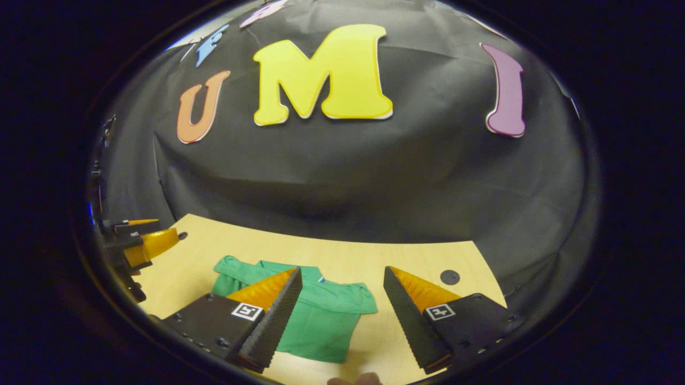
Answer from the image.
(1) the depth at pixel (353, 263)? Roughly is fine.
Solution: 36 centimeters from the camera.
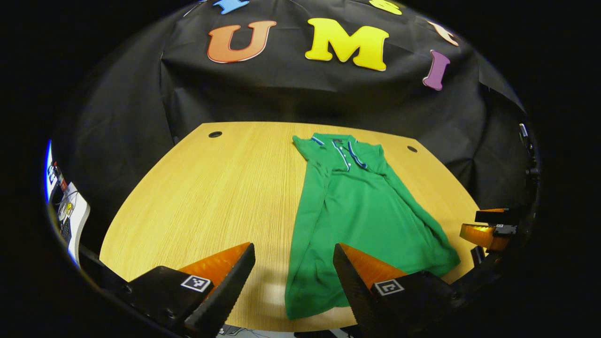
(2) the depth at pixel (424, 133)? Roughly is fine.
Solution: 51 centimeters from the camera.
